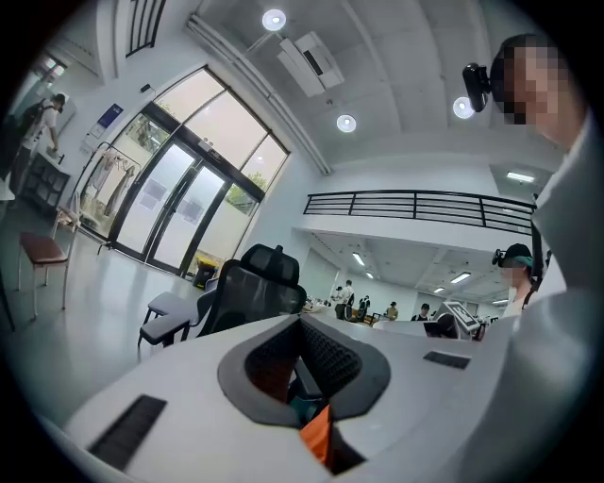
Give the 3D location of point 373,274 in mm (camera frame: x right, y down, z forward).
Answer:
(3334, 1575, 6154)

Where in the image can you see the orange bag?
(317, 433)

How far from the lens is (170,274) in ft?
7.436

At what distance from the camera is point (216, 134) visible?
8.335 ft

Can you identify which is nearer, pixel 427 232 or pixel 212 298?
pixel 212 298

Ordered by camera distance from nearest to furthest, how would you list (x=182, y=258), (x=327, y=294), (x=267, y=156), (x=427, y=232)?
(x=427, y=232)
(x=182, y=258)
(x=267, y=156)
(x=327, y=294)

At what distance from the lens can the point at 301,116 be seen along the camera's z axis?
147.18 inches

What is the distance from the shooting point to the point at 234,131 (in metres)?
2.834

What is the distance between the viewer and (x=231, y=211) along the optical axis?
3.230 metres

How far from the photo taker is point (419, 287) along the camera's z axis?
16.757 feet

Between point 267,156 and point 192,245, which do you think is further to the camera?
point 267,156

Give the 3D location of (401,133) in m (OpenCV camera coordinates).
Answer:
(3.194, -3.462, 3.354)

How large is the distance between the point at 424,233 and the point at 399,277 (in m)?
4.058

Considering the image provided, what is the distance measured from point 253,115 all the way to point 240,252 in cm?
373.4

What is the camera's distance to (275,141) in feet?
12.332

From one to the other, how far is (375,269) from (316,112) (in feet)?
20.649

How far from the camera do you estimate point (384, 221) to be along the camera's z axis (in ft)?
9.090

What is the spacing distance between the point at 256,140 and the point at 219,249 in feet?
10.047
